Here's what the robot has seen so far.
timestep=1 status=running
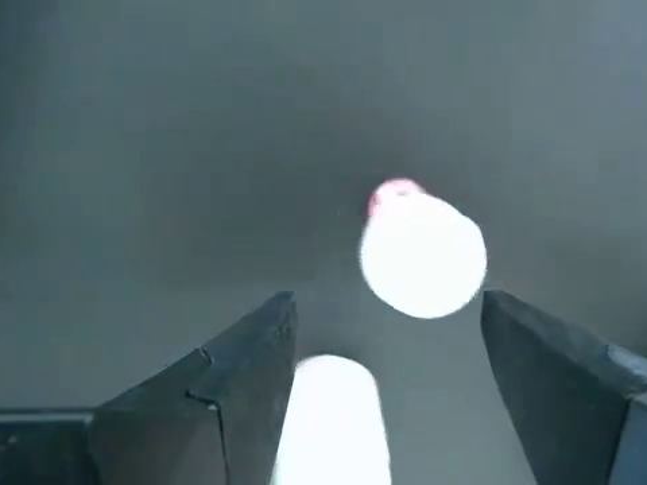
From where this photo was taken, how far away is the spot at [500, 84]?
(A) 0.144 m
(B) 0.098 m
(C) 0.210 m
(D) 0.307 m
(A) 0.144 m
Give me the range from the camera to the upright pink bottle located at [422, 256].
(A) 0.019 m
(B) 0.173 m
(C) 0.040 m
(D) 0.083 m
(D) 0.083 m
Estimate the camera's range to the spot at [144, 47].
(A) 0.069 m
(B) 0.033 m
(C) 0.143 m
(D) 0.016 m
(C) 0.143 m
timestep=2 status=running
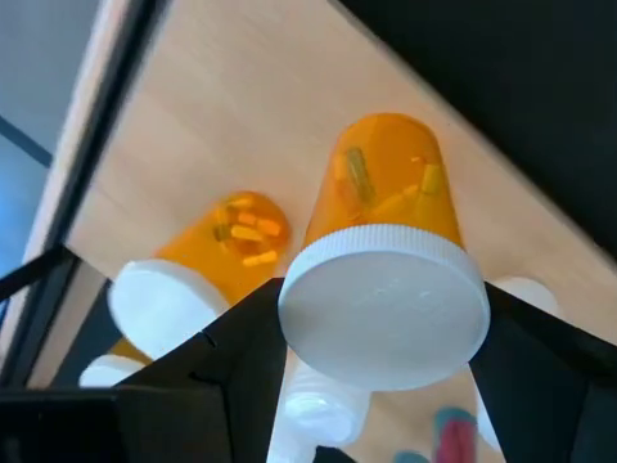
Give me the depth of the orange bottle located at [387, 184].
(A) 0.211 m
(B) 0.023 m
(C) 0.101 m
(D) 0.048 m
(C) 0.101 m
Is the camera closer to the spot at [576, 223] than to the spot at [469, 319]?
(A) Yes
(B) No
(B) No
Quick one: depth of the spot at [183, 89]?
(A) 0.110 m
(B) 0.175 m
(B) 0.175 m
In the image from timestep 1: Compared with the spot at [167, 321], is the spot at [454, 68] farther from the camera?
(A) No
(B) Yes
(A) No
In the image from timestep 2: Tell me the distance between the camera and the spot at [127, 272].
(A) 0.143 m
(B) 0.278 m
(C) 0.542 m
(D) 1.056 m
(A) 0.143 m
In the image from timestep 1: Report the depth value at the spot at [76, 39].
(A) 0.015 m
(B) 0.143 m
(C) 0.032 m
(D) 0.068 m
(B) 0.143 m
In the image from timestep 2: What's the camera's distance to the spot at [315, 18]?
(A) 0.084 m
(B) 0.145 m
(B) 0.145 m
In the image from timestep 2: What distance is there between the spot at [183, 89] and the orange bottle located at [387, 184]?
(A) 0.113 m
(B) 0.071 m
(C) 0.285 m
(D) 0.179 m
(A) 0.113 m
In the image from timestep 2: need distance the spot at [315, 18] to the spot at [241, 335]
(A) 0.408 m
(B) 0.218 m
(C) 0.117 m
(C) 0.117 m
